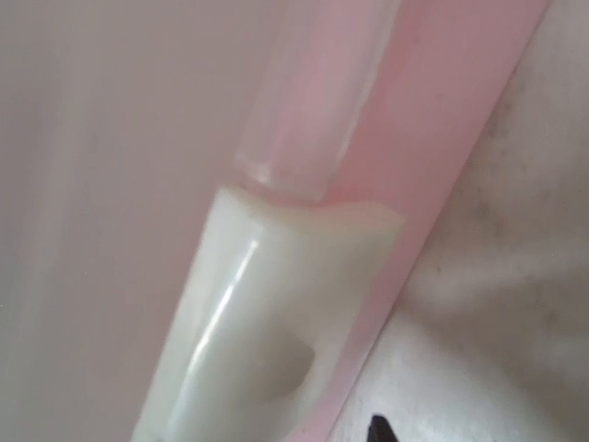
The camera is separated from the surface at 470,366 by 11cm.
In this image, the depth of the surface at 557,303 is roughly 10cm.
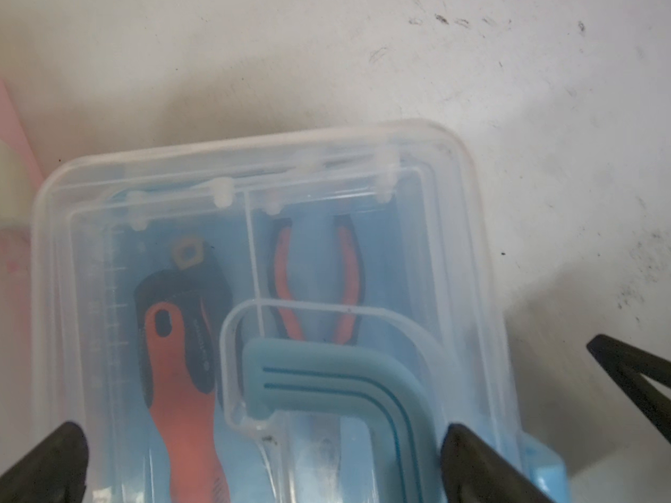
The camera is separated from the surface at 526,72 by 27cm.
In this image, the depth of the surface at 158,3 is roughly 23cm.
